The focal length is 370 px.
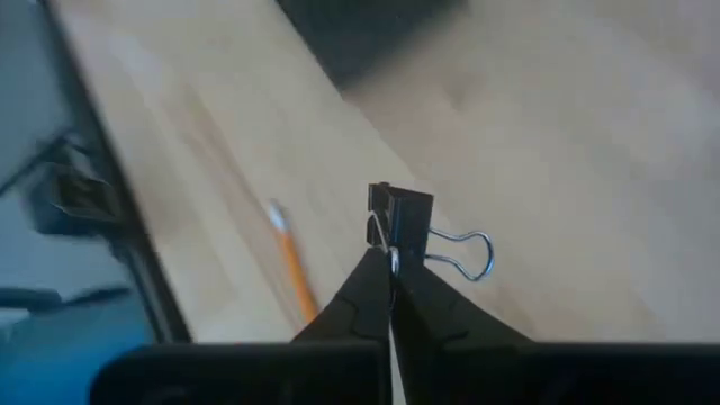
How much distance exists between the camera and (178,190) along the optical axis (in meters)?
0.29

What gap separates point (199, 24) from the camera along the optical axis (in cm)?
32.6

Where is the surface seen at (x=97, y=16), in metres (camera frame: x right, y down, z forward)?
(-0.278, -0.198, 0.385)

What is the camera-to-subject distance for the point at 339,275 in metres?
0.23

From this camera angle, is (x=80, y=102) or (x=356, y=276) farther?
(x=80, y=102)

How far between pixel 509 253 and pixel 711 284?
87 mm

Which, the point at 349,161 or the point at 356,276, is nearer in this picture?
the point at 356,276

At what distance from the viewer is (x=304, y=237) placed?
242 millimetres

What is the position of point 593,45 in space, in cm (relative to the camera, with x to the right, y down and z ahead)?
(13.4, -8.9, 20.6)

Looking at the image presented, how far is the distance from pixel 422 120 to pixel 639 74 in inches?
4.66

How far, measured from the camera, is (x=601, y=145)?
19.3 centimetres

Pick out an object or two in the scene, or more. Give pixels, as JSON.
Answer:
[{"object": "black binder clip", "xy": [407, 225]}]

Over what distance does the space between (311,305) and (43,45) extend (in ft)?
1.46

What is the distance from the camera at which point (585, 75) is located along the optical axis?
20.4 cm

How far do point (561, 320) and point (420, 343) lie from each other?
0.15 m

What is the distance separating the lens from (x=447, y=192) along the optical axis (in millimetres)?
216

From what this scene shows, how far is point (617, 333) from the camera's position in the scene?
17.3 centimetres

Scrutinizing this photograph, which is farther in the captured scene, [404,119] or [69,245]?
[69,245]
